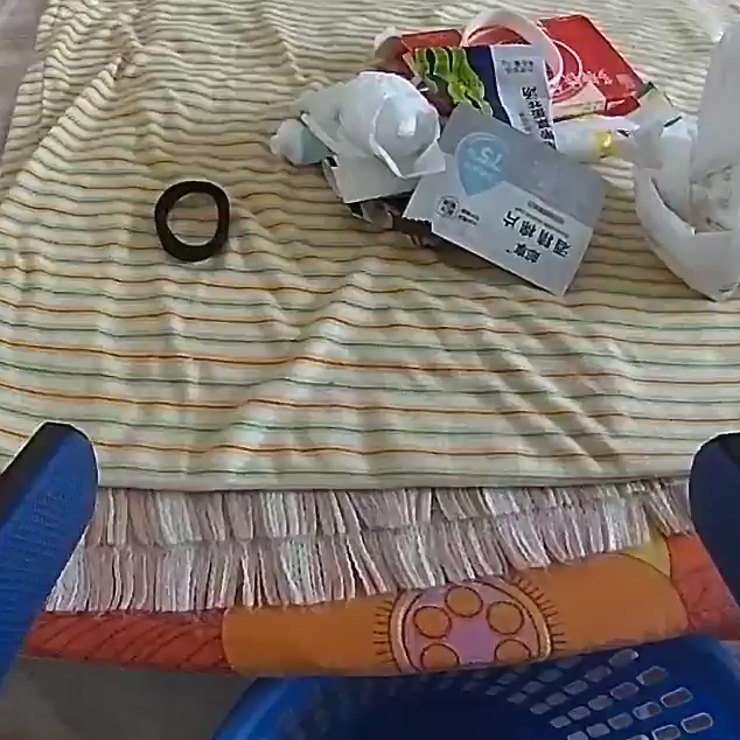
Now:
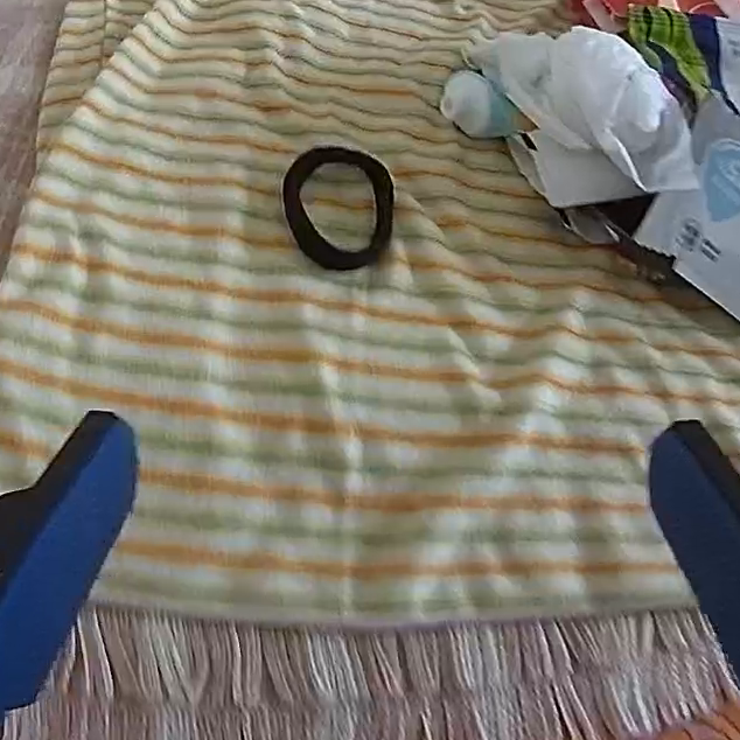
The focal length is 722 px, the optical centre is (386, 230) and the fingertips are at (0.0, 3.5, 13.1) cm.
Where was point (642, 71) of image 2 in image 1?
[404, 95]
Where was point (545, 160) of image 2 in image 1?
[342, 172]
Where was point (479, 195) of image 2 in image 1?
[298, 204]
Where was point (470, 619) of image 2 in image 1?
[275, 485]
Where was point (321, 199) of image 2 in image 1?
[181, 217]
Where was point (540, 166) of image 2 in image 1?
[339, 177]
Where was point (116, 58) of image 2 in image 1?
[47, 140]
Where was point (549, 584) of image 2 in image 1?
[337, 462]
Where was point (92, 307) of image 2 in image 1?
[27, 295]
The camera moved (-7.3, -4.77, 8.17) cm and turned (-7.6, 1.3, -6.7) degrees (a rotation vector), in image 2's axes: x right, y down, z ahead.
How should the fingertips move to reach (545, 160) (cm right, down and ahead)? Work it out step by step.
Match in image 1: (342, 172)
Lens distortion: small
With the camera's turn undone = (342, 172) rotated by (7.6, -1.3, 6.7) degrees = (337, 68)
Parallax in x = 337 − 545 = -208 px
Pixels from centre = 337 − 386 = -49 px
Depth = (focal length × move right − pixels from centre × move ahead) ÷ parallax = (722 × (-7.3) − (-49) × 8.17) ÷ (-208) = (-5270.6 − (-400.33)) ÷ (-208) = -4870.27 ÷ (-208) = 23.4 cm
Right of the camera ≈ 5.3 cm
Down from the camera ≈ -2.3 cm
From the fingertips = (right, down, depth) − fingertips = (5.3, -2.3, 23.4) − (0.0, 3.5, 13.1) = (5.3, -5.8, 10.3) cm
Between the fingers? no
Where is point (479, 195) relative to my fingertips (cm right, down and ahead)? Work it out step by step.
Match in image 1: (298, 204)
Lens distortion: small
With the camera's turn undone = (298, 204) rotated by (7.6, -1.3, 6.7) degrees = (289, 96)
Parallax in x = 289 − 479 = -190 px
Pixels from centre = 289 − 386 = -97 px
Depth = (focal length × move right − pixels from centre × move ahead) ÷ parallax = (722 × (-7.3) − (-97) × 8.17) ÷ (-190) = (-5270.6 − (-792.49)) ÷ (-190) = -4478.11 ÷ (-190) = 23.6 cm
Right of the camera = (x − centre x) × depth ÷ focal length = (479 − 386) × 23.6 ÷ 722 = 3.0 cm
Down from the camera = (y − centre y) × depth ÷ focal length = (195 − 230) × 23.6 ÷ 722 = -1.1 cm
From the fingertips = (right, down, depth) − fingertips = (3.0, -1.1, 23.6) − (0.0, 3.5, 13.1) = (3.0, -4.6, 10.5) cm
Between the fingers? no
